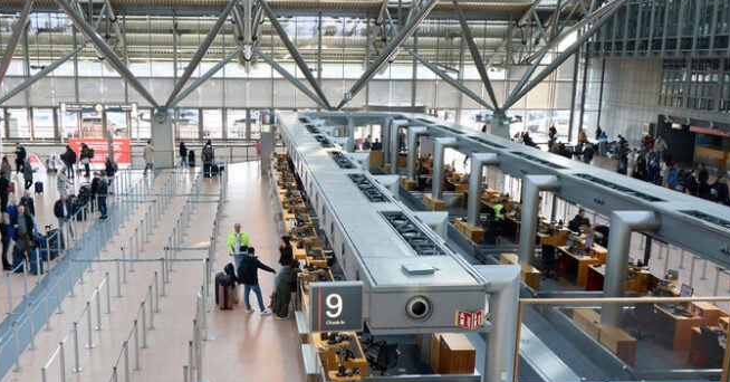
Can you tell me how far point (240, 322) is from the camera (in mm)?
13760

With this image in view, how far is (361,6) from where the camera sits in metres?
38.5

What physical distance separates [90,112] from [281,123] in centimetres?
1625

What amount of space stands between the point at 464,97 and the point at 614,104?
8.22 meters

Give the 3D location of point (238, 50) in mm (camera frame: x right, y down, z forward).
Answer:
(-6333, -6971, 36845)

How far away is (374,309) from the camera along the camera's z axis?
24.2 ft

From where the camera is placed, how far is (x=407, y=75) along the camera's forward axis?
144 feet

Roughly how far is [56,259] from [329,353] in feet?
33.7

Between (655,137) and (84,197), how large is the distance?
28341 mm

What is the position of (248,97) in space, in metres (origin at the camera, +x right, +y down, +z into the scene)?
(-6.67, -5.31, 42.10)

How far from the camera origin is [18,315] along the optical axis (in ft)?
44.1

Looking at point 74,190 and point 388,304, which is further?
point 74,190

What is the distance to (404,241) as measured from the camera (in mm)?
9226

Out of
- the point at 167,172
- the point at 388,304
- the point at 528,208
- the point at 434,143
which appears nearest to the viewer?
the point at 388,304

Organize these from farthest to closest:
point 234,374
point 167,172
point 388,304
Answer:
point 167,172 > point 234,374 > point 388,304

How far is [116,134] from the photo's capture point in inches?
1653

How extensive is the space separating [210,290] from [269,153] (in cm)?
1967

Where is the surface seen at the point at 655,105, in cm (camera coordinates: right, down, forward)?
(1452, -425, 3899)

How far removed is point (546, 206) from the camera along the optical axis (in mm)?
26803

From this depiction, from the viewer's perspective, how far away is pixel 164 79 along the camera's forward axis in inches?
1615

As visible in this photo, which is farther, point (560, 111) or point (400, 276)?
point (560, 111)

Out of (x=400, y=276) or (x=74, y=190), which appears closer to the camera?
(x=400, y=276)

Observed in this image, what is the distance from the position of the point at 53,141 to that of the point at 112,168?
15.4m
